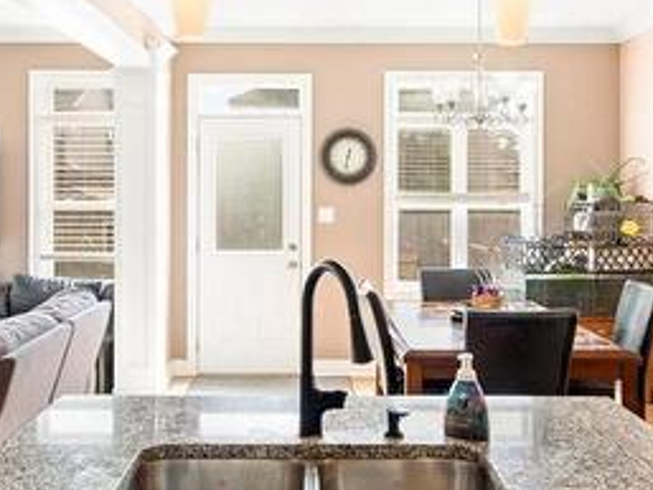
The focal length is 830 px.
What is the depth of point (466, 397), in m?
1.542
